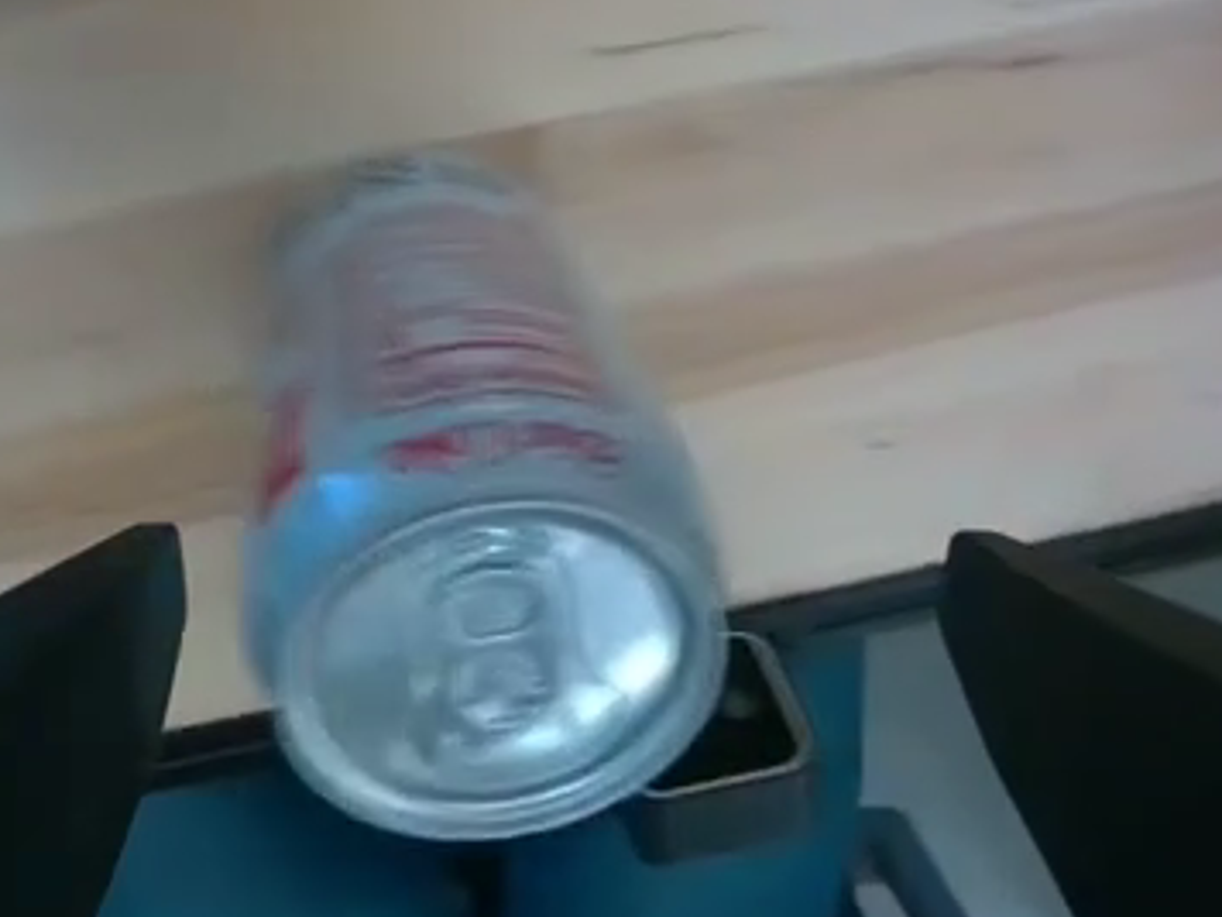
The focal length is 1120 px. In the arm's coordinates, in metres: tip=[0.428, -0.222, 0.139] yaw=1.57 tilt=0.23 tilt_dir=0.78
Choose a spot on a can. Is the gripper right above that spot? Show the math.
Can: pixel (482, 595)
Spot straight below the gripper: (485, 354)
Error right in the image ≈ -0.004 m
Error up in the image ≈ -0.022 m
Image right, in the arm's axes = (cos(yaw), sin(yaw)) = (cos(1.57), sin(1.57)) = (0.001, 1.000)
Image up, in the arm's axes = (-sin(yaw), cos(yaw)) = (-1.000, 0.001)
Move = error right · image right + error up · image up = -0.004 · (0.001, 1.000) + (-0.022) · (-1.000, 0.001) = (0.022, -0.004) m
Goal = tip + move = (0.428, -0.222) + (0.022, -0.004) = (0.450, -0.226) m
Distance to move = √(0.022² + (-0.004)²) = 0.022 m
Lined up (within 0.02 m)? 0.022 ≥ 0.02, so no
